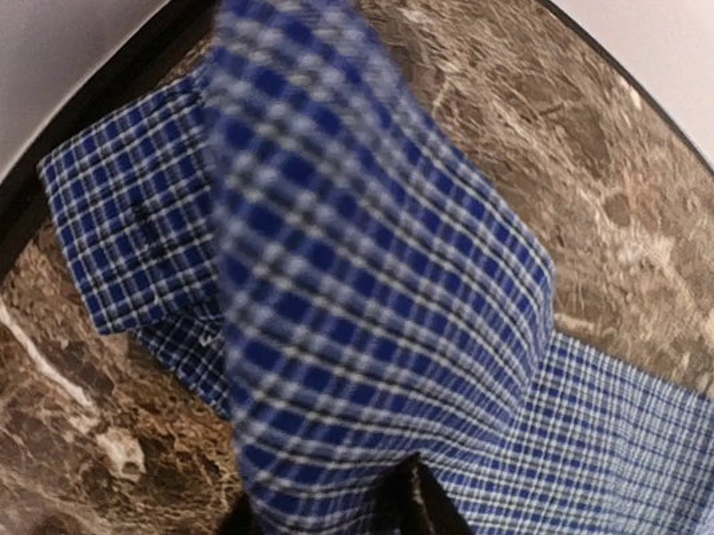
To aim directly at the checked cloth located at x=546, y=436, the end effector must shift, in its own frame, down.
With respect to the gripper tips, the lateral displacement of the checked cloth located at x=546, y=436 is 2.7 inches to the right.
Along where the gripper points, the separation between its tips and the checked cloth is 1.2 inches.
